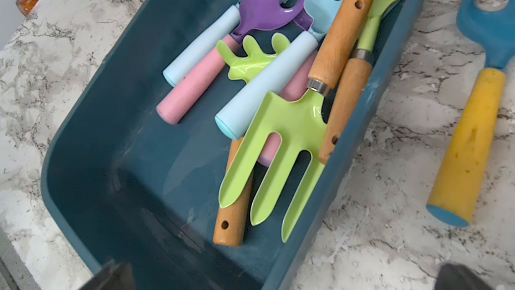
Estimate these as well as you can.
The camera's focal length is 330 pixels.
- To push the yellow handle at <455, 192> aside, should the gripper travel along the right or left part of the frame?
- Right.
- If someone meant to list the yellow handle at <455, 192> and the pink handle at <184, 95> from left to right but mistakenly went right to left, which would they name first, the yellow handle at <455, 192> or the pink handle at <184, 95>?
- The yellow handle.
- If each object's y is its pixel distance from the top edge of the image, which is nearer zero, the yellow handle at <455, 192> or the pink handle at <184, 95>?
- The pink handle.
